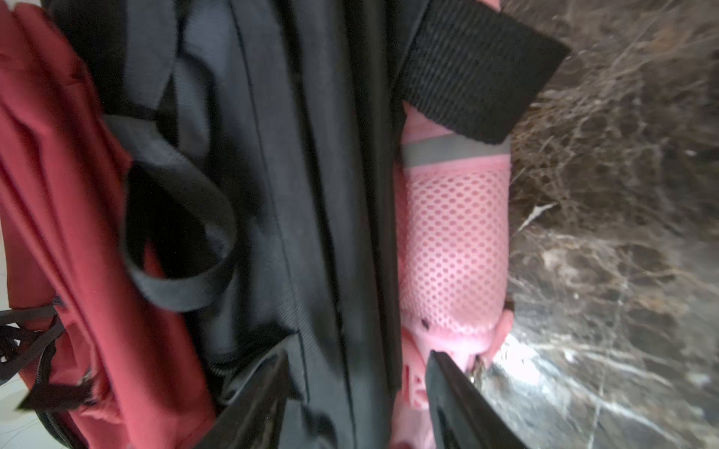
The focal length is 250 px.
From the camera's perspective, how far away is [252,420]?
0.065m

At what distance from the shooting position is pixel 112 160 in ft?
0.338

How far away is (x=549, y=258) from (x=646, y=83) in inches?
2.82

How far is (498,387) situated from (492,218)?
10.9 cm

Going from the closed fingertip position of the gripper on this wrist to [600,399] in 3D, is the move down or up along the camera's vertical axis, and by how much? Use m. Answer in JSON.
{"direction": "down", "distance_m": 0.028}

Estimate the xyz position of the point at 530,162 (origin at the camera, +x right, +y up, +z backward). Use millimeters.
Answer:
(81, 27, -118)

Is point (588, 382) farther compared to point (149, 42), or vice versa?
point (588, 382)

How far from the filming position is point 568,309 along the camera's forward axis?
121 millimetres

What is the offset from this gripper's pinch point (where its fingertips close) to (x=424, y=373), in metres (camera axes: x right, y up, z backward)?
(0.029, -0.011, -0.015)

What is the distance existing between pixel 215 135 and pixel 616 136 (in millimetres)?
160

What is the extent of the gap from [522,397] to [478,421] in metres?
0.110

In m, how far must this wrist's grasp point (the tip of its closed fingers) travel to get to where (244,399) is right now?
0.041

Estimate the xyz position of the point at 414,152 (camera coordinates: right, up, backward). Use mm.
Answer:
(22, 26, -99)

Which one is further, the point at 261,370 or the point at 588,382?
the point at 588,382

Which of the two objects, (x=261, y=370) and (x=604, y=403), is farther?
(x=604, y=403)

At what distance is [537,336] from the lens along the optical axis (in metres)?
0.131

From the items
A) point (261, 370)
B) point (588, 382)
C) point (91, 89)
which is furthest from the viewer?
point (588, 382)

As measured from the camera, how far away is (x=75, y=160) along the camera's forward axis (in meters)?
0.092

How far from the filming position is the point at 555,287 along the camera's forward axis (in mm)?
122

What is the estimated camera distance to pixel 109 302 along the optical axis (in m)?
0.095

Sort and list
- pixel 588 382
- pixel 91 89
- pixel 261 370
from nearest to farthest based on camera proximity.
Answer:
pixel 261 370 < pixel 91 89 < pixel 588 382

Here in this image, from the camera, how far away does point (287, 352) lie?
10.5 cm

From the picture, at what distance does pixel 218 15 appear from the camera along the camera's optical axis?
81 millimetres

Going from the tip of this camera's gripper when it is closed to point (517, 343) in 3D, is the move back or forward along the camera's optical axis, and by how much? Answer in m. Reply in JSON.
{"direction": "forward", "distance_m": 0.042}

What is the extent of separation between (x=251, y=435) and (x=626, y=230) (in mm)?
153

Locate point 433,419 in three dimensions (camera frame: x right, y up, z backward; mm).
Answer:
(27, -64, -89)
